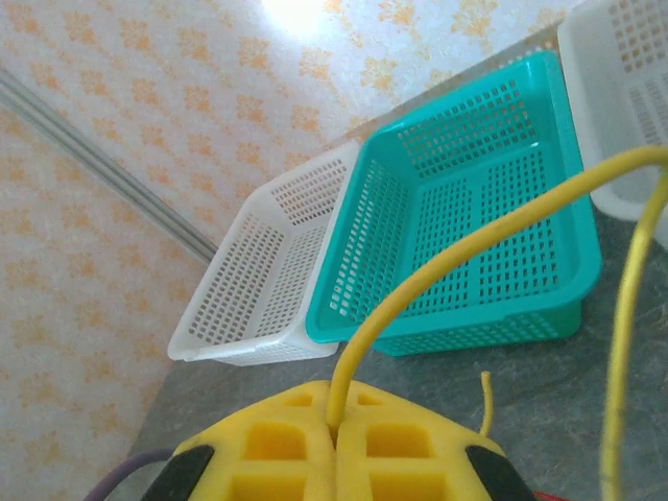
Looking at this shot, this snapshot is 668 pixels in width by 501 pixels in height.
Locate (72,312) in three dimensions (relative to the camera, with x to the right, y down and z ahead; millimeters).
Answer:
(-473, 116, 720)

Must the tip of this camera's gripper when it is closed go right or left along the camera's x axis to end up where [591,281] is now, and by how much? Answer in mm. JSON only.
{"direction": "right", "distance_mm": 160}

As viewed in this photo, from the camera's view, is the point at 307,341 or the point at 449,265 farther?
the point at 307,341

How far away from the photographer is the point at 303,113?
0.659 metres

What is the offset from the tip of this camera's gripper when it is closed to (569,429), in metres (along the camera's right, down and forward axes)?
(0.174, 0.103, 0.212)

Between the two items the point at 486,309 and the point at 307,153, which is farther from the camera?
the point at 307,153

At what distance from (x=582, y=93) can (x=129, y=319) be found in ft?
2.674

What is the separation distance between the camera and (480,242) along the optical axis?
0.065m

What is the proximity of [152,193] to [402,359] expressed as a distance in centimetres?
68.9

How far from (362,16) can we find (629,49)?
322 mm

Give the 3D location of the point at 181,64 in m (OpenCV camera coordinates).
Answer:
(-0.248, -0.289, 0.640)

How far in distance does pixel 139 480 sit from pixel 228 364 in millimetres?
203

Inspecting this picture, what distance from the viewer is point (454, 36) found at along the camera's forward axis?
0.527 m

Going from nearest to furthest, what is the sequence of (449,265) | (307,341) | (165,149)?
(449,265) < (307,341) < (165,149)

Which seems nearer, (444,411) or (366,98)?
(444,411)

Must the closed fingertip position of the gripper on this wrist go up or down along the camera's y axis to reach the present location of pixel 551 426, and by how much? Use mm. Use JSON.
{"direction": "down", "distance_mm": 104}

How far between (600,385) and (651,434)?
4.3 centimetres

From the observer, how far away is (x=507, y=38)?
1.688 ft

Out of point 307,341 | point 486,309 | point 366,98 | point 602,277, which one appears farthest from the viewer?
point 366,98

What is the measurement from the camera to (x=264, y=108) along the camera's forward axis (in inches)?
26.30

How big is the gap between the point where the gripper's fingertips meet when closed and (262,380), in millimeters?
507

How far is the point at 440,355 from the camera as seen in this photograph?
41.5 centimetres

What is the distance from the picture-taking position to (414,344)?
39.8cm

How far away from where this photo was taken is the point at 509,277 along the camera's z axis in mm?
418

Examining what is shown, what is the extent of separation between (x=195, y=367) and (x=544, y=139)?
636 millimetres

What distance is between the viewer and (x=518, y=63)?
47.5 centimetres

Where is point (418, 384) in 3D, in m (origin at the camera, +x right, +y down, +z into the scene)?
(0.080, 0.138, 0.410)
